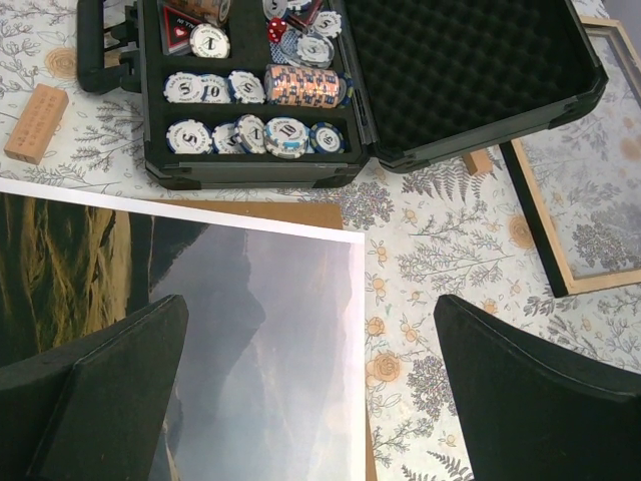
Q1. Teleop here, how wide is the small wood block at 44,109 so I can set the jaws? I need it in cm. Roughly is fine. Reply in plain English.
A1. To grasp the small wood block at 44,109, the gripper must open about 3 cm.

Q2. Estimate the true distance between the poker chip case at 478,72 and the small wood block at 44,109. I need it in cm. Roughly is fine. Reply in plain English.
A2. As the crow flies, the poker chip case at 478,72 to the small wood block at 44,109 is 41 cm.

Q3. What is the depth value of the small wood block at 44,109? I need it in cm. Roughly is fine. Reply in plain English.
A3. In this image, the depth of the small wood block at 44,109 is roughly 38 cm.

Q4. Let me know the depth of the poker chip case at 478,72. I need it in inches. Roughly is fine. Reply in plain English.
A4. The distance between the lens and the poker chip case at 478,72 is 16 in.

